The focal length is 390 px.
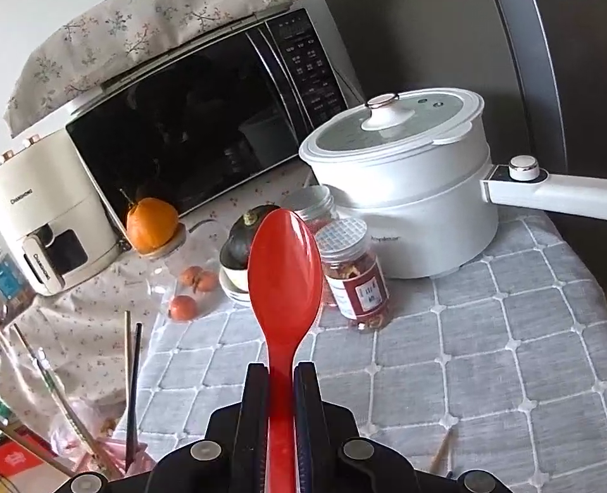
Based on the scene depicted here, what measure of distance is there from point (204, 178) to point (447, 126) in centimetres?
41.3

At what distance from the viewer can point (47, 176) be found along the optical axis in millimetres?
587

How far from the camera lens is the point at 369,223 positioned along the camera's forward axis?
0.416 m

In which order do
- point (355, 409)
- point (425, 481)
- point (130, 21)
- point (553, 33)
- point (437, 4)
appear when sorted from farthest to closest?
point (437, 4) > point (130, 21) > point (553, 33) > point (355, 409) > point (425, 481)

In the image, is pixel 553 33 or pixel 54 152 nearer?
pixel 553 33

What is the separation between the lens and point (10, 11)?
0.604 metres

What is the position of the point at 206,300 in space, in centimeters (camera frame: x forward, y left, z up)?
(59.8, 15.2, -8.4)

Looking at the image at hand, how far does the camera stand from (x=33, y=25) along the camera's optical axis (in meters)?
0.644

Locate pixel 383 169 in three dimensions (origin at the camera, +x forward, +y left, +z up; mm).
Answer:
(373, -78, 75)

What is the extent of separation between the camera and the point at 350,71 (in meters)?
0.908

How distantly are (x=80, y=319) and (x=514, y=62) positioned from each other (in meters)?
0.867

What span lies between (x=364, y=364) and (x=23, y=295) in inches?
27.57

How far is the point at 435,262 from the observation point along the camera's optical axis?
42.7cm

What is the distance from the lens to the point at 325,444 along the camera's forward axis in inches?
2.85

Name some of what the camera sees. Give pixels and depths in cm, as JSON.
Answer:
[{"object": "red plastic spoon", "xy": [283, 273], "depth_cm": 12.2}, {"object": "grey quilted table", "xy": [501, 368], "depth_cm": 31.1}]

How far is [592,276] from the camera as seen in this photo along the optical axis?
34.8 centimetres

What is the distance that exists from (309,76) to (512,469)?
0.605m

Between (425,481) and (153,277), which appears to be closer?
(425,481)
